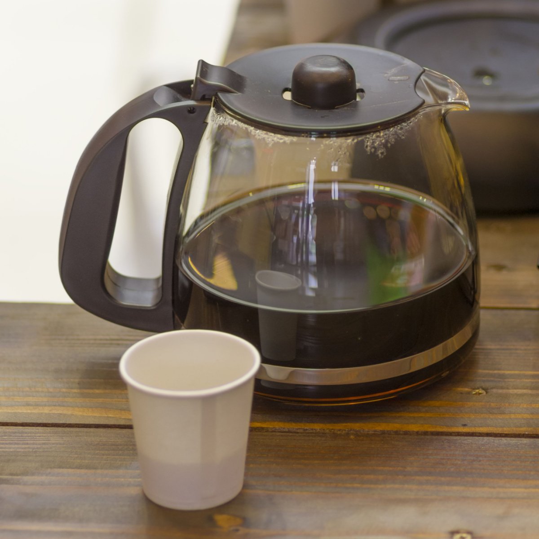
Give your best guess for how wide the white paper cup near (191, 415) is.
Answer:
5.2 cm
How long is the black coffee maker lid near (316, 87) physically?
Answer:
10.8 cm
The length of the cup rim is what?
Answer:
6.1 cm
